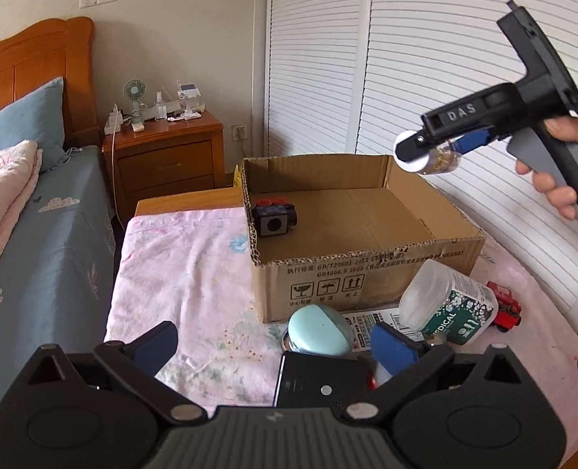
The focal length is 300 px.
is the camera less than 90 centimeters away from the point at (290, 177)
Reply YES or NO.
YES
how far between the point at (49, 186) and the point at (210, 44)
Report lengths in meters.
Straight line: 0.996 meters.
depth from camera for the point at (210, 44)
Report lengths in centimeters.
121.4 centimeters.
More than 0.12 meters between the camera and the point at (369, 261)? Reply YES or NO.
YES
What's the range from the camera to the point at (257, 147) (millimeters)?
The camera is 1631 millimeters from the point at (257, 147).
